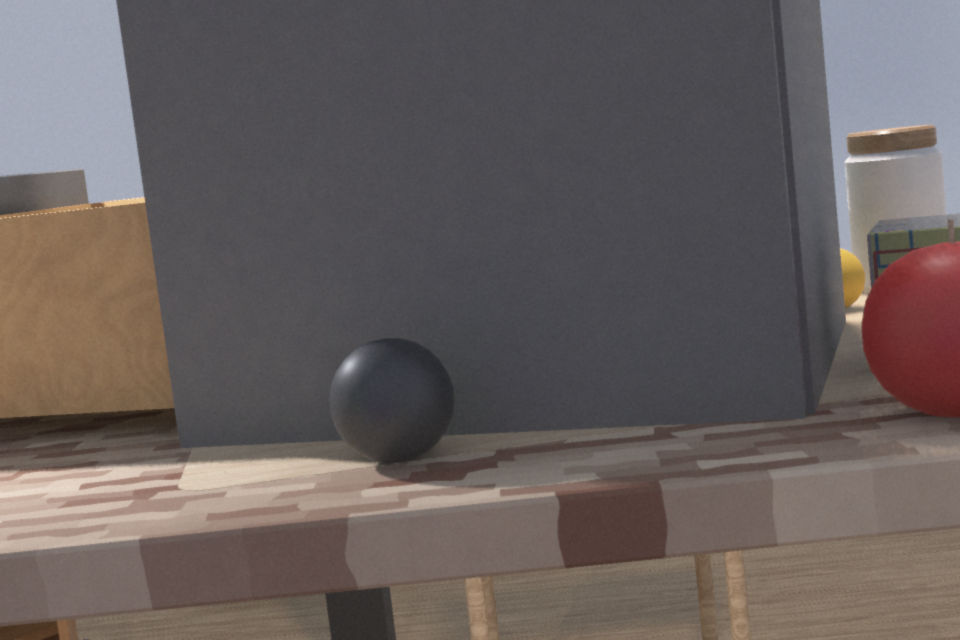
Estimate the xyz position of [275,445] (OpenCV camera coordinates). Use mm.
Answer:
(-104, 64, 711)

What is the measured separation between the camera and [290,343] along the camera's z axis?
704 mm

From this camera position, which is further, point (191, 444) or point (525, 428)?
point (191, 444)

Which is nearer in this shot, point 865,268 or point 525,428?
point 525,428

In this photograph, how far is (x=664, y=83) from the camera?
2.063ft

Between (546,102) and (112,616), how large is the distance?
9.937 feet

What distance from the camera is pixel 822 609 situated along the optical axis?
9.533 feet

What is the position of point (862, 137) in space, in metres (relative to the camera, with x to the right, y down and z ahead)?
(0.271, -0.129, 0.992)

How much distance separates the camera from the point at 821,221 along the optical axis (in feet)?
2.49

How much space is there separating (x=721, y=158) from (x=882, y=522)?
178 mm

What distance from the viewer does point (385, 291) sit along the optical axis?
684 mm

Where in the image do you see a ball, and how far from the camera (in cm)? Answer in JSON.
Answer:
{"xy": [391, 400], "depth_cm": 61.0}

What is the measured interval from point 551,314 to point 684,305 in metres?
0.06

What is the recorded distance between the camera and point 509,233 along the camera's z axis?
0.66 m

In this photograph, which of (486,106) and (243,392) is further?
(243,392)

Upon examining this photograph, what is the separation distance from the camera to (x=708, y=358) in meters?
0.64

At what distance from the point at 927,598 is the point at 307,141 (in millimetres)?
2524

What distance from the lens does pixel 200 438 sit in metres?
0.73
